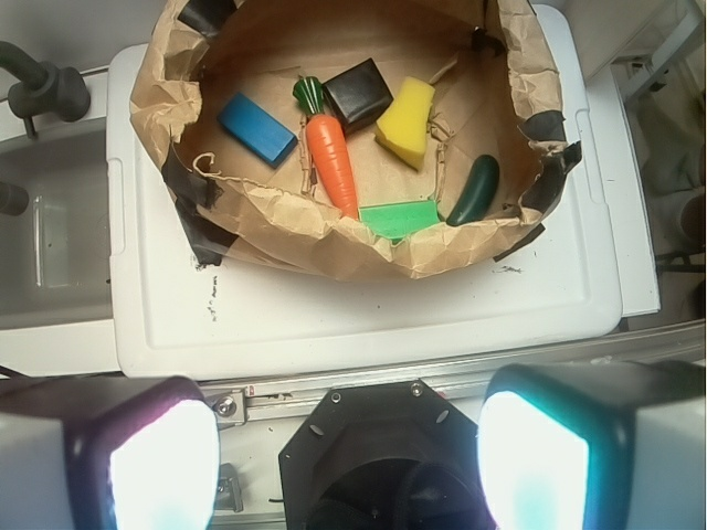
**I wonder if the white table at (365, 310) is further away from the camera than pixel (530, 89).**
yes

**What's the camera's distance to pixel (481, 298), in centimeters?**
About 29.8 cm.

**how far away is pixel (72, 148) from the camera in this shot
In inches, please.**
13.3 in, roughly.

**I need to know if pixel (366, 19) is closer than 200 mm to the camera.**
no

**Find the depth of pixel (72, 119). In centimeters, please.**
It's roughly 33.3 cm from the lens.

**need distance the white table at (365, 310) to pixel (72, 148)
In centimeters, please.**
Just about 32.3 cm.

